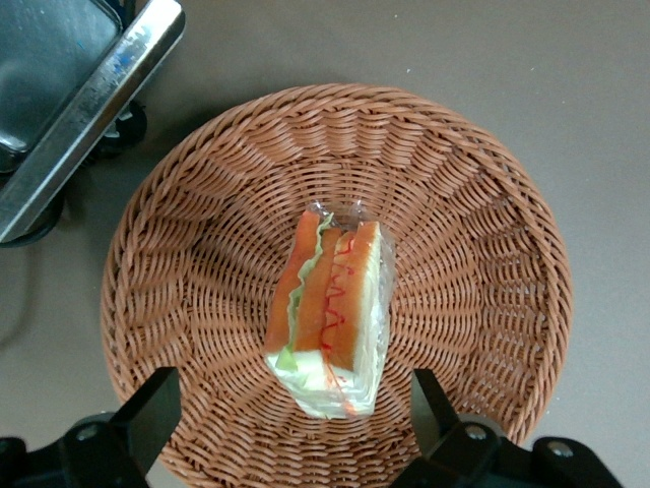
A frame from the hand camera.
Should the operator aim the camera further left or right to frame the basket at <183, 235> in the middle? left
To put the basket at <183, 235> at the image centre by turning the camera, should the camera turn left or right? left
